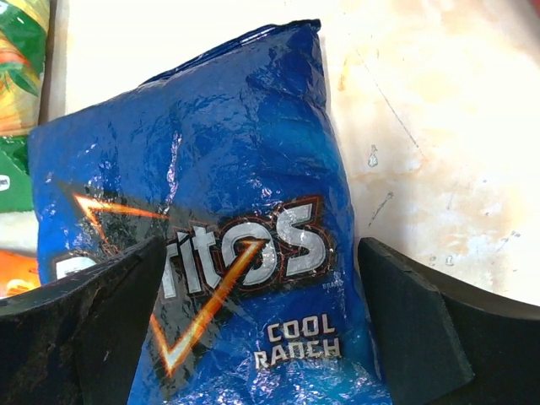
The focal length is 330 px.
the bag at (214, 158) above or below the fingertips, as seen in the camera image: Above
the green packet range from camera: 0.205 m
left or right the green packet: Left
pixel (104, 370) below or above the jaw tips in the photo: Below
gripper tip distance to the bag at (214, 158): 0.046 m
